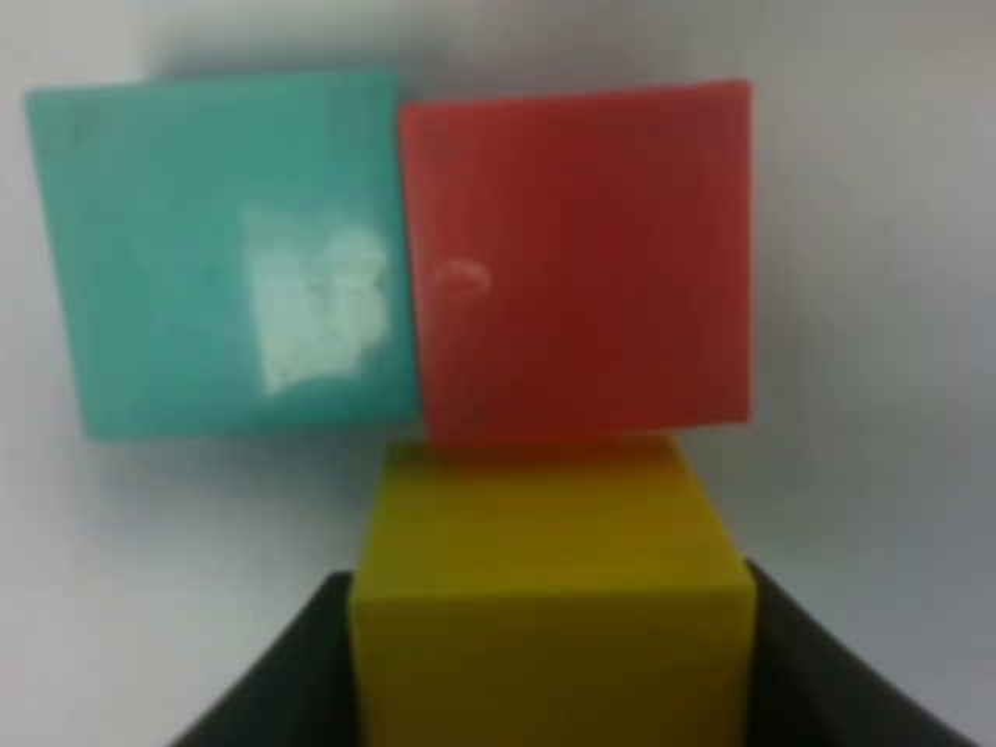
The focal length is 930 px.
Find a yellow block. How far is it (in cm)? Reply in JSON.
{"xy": [553, 599], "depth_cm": 9.6}
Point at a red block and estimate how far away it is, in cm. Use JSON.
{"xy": [576, 259], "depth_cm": 10.6}
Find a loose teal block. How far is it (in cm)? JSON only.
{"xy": [235, 249], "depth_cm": 10.9}
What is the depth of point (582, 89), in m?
0.14
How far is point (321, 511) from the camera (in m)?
0.15
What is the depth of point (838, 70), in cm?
13.7
